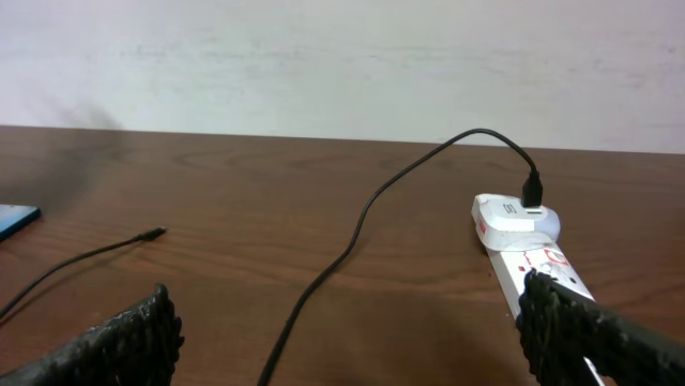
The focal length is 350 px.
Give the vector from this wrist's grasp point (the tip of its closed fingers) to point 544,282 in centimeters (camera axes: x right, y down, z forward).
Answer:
(5.1, -1.2, -0.9)

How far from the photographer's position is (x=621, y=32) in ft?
1.630

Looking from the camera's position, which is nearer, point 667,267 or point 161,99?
point 667,267

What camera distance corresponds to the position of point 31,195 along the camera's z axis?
465mm

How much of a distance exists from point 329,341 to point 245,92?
0.460 m

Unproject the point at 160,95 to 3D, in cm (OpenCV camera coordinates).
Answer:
(-32.1, -17.0, 61.8)

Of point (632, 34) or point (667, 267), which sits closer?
point (667, 267)

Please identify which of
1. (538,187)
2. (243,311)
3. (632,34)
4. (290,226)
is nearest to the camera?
(243,311)

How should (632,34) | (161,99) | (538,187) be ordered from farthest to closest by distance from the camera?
1. (161,99)
2. (632,34)
3. (538,187)

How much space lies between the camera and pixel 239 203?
0.448 meters

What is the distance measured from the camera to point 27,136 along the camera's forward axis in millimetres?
642

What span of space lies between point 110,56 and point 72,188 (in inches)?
10.00

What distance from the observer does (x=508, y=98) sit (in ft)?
1.835

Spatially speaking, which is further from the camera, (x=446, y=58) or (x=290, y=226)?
(x=446, y=58)

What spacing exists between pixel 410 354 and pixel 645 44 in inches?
22.38

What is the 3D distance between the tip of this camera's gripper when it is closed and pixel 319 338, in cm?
20.1

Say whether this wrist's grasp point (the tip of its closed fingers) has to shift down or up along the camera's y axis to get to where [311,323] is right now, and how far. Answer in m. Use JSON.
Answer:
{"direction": "down", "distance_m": 0.075}

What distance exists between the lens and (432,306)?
0.999 feet

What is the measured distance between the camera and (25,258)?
14.12 inches

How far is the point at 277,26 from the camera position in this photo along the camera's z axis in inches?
21.26

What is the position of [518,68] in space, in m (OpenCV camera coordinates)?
(0.278, -0.191, 0.536)

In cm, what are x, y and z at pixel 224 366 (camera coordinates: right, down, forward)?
(-8.6, 13.0, 25.7)

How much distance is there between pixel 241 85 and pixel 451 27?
13.75 inches

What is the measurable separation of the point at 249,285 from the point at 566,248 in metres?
0.332

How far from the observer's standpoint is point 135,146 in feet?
1.977

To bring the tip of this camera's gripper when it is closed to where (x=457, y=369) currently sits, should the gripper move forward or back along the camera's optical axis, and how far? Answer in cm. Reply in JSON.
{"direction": "forward", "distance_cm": 15.9}

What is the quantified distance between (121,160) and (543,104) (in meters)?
0.688
